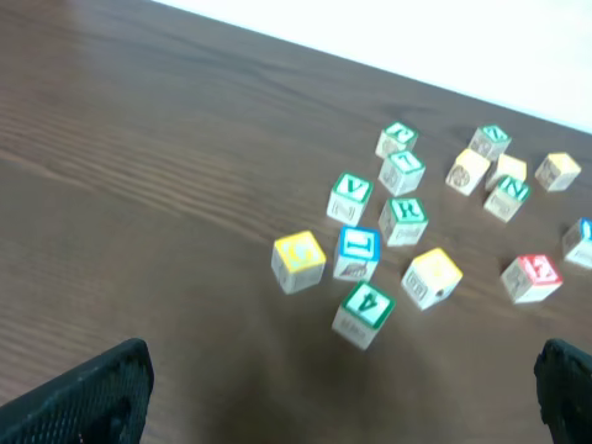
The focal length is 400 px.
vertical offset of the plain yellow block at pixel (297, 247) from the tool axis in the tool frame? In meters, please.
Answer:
down by 0.075 m
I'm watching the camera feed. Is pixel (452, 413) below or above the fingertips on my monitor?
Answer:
below
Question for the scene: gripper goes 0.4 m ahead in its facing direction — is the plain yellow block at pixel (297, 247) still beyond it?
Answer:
no
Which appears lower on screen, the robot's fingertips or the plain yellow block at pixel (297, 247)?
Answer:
the robot's fingertips
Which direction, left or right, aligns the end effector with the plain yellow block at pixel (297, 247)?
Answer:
left
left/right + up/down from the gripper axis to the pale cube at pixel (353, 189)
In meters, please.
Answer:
right by 0.011 m, down by 0.055 m
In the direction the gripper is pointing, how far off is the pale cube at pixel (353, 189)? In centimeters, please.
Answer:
25.6 cm
